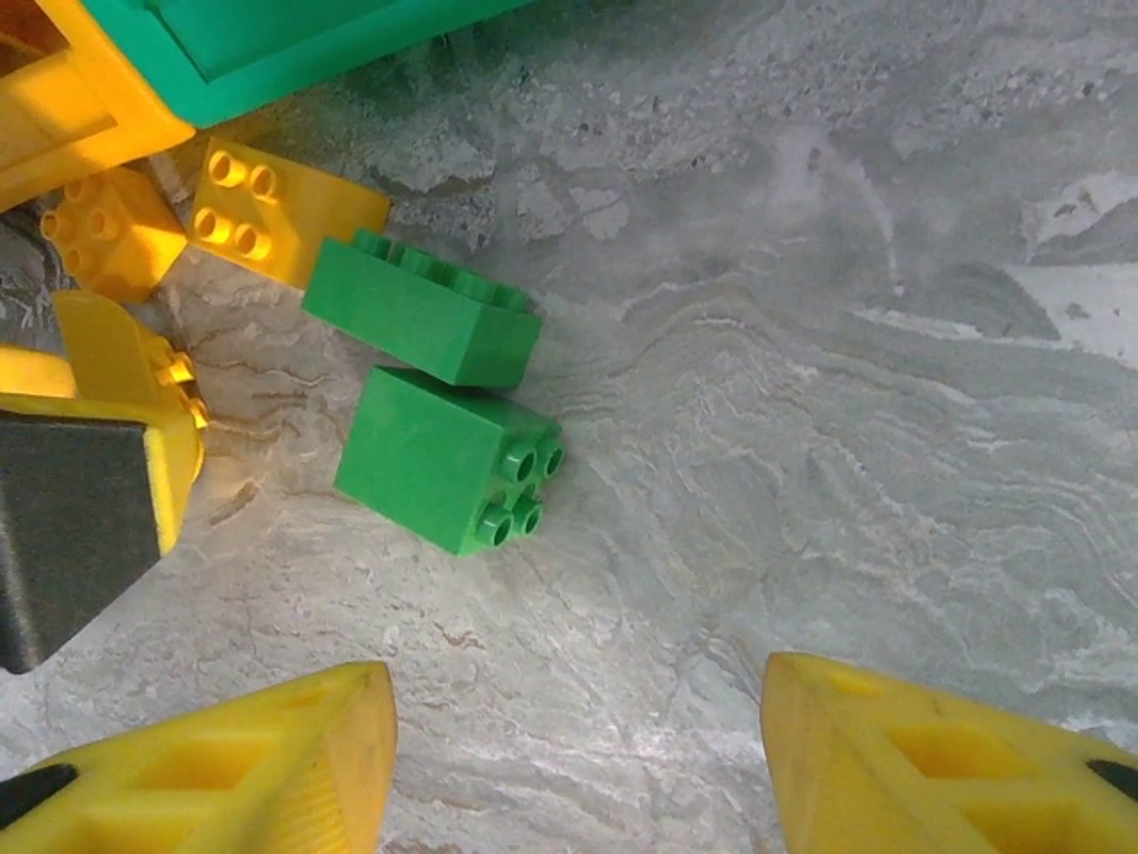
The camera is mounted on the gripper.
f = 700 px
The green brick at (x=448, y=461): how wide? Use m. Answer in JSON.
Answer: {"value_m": 0.049}
